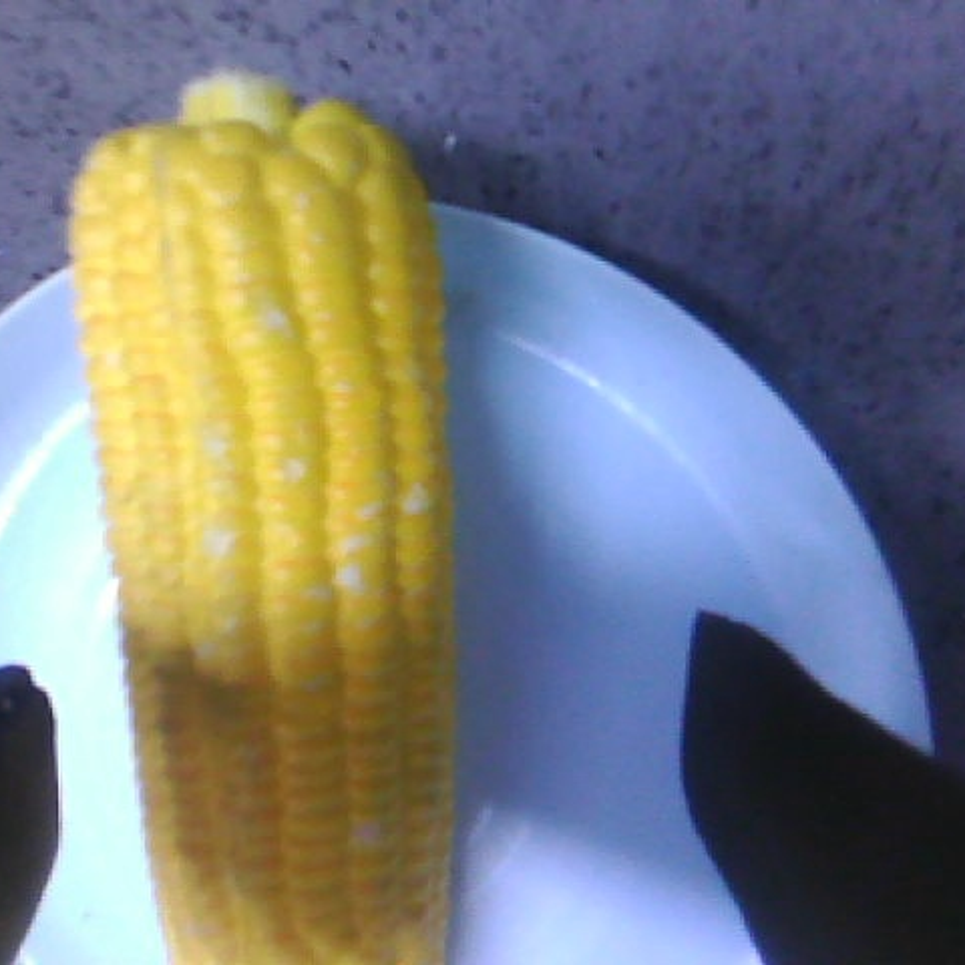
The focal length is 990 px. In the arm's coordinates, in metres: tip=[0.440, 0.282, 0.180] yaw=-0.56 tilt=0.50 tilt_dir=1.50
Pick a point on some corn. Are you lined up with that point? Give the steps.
Corn: pixel (254, 236)
Spot straight below the gripper: (408, 709)
Gap right in the image ≈ -0.013 m
Gap up in the image ≈ 0.059 m
Image right, in the arm's axes = (cos(yaw), sin(yaw)) = (cos(-0.56), sin(-0.56)) = (0.847, -0.531)
Image up, in the arm's axes = (-sin(yaw), cos(yaw)) = (0.531, 0.847)
Move = gap right * image right + gap up * image up = -0.013 * (0.847, -0.531) + 0.059 * (0.531, 0.847) = (0.020, 0.057) m
New position = tip + move = (0.440, 0.282) + (0.020, 0.057) = (0.460, 0.339) m
Distance to move = sqrt(0.020^2 + 0.057^2) = 0.060 m
Lined up (within 0.02 m)? 0.060 >= 0.02, so no
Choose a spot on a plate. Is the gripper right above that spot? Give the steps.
Plate: pixel (642, 487)
Spot straight below the gripper: (408, 709)
Gap right in the image ≈ 0.031 m
Gap up in the image ≈ 0.029 m
Image right, in the arm's axes = (cos(yaw), sin(yaw)) = (cos(-0.56), sin(-0.56)) = (0.847, -0.531)
Image up, in the arm's axes = (-sin(yaw), cos(yaw)) = (0.531, 0.847)
Move = gap right * image right + gap up * image up = 0.031 * (0.847, -0.531) + 0.029 * (0.531, 0.847) = (0.042, 0.008) m
New position = tip + move = (0.440, 0.282) + (0.042, 0.008) = (0.482, 0.290) m
Distance to move = sqrt(0.042^2 + 0.008^2) = 0.043 m
Lined up (within 0.02 m)? 0.043 >= 0.02, so no
